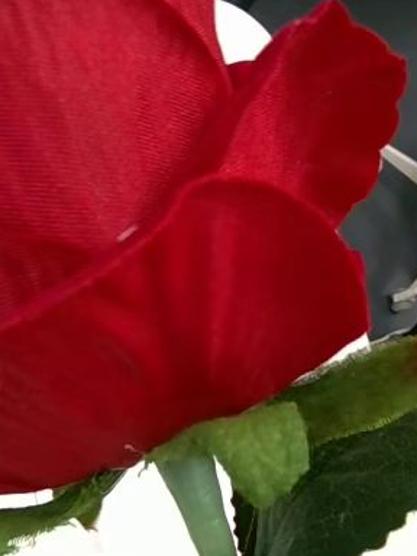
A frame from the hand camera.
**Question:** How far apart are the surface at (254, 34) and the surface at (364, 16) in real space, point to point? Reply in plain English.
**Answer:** Measured in 3D, the distance from the surface at (254, 34) to the surface at (364, 16) is 1559 millimeters.

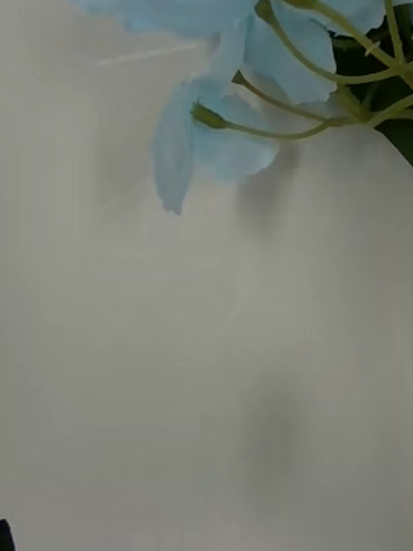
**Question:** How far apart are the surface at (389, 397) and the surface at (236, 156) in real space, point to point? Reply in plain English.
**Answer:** Measured in 3D, the distance from the surface at (389, 397) to the surface at (236, 156) is 84 millimeters.

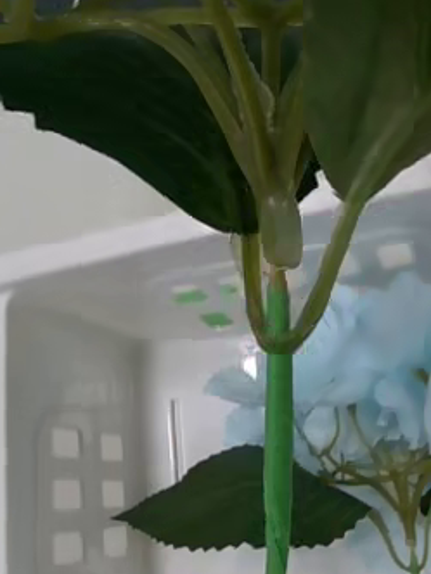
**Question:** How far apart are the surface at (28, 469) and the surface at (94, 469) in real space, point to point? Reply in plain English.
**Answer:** Measured in 3D, the distance from the surface at (28, 469) to the surface at (94, 469) is 48 millimeters.

